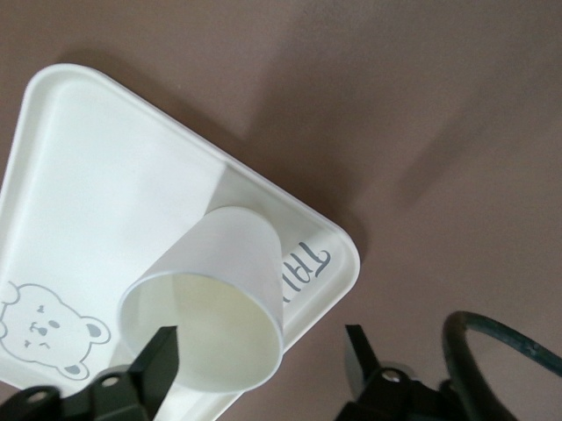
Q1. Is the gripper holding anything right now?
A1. It doesn't appear to be holding anything, as its two jaws are open and apart.

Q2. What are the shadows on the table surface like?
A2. They are soft and blurry, with darker patches beside the upper right edge of the tray.

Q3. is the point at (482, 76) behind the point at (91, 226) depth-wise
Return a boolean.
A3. False

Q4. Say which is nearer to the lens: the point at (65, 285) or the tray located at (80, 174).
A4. The tray located at (80, 174).

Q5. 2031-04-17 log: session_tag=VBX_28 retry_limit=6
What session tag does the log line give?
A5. VBX_28

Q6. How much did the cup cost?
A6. The photo doesn't show a price, so I can't tell what it cost.

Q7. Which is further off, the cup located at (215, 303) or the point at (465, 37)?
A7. The cup located at (215, 303).

